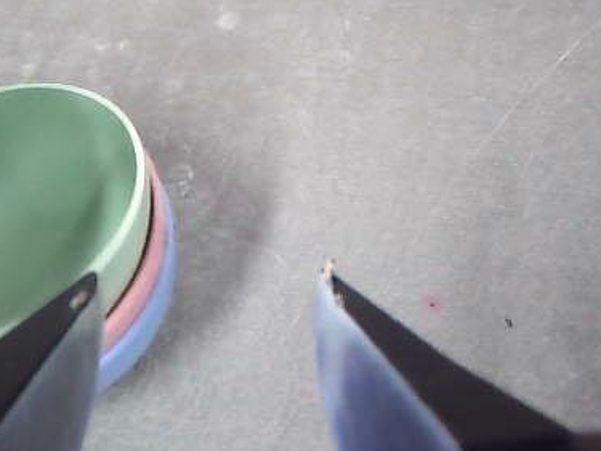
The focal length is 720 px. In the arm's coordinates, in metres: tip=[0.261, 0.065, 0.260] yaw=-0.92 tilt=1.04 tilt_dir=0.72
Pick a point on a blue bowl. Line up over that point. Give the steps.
Blue bowl: pixel (143, 329)
Going straight down, the gripper lands: below the picture
Error right in the picture ≈ -0.049 m
Error up in the picture ≈ 0.071 m
Picture right, in the arm's axes = (cos(yaw), sin(yaw)) = (cos(-0.92), sin(-0.92)) = (0.606, -0.796)
Picture up, in the arm's axes = (-sin(yaw), cos(yaw)) = (0.796, 0.606)
Move = error right × picture right + error up × picture up = -0.049 × (0.606, -0.796) + 0.071 × (0.796, 0.606) = (0.027, 0.082) m
Goal = tip + move = (0.261, 0.065) + (0.027, 0.082) = (0.288, 0.147) m
Distance to move = √(0.027² + 0.082²) = 0.086 m
Lined up to begin with (within 0.02 m)? 0.086 ≥ 0.02, so no
